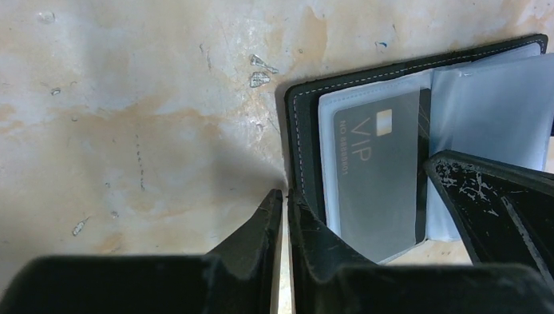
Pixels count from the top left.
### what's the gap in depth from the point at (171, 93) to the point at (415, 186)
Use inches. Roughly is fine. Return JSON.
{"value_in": 2}

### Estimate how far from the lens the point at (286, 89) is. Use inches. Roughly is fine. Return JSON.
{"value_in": 5}

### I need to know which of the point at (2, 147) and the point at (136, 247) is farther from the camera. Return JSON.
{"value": "point at (136, 247)"}

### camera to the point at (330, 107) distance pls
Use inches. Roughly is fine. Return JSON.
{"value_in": 6}

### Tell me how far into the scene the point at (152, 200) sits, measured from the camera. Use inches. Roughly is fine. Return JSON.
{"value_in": 5}

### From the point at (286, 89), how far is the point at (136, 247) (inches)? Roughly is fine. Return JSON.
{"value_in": 3}

